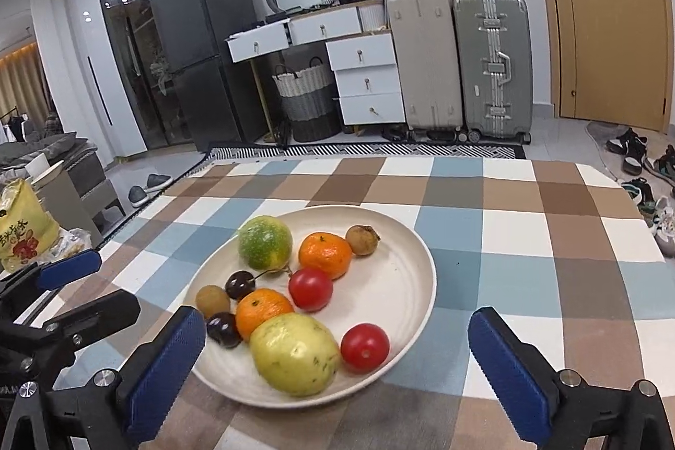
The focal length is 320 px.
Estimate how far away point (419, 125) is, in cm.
159.7
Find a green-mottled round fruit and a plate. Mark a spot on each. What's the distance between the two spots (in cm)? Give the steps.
Green-mottled round fruit: at (266, 243), depth ≈ 26.1 cm
Plate: at (419, 257), depth ≈ 24.0 cm
Difference across the image ≈ 12.2 cm
Depth difference = 26.1 - 24.0 = 2.1 cm
Total distance = √(difference across the image² + depth difference²) = √(12.2² + 2.1²) = 12.4 cm
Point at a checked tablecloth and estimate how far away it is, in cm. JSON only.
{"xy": [557, 278], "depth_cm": 20.6}
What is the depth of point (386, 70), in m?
1.496
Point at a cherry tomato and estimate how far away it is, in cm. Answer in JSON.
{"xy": [365, 347], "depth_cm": 17.2}
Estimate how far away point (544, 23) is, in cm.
133.3
